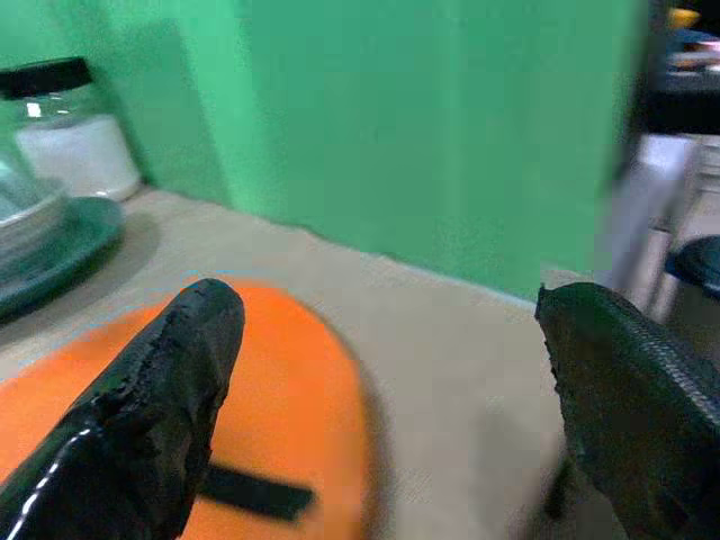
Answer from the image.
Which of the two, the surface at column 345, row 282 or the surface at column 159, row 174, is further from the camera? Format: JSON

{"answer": "surface at column 159, row 174"}

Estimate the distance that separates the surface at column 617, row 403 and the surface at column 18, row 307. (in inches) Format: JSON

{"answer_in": 16.5}

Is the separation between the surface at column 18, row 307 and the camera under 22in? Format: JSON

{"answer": true}

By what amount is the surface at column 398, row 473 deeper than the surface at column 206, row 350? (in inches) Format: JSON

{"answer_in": 4.8}

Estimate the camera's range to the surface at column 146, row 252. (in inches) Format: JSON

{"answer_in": 16.5}

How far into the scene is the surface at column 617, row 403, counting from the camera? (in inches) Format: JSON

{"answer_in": 2.9}

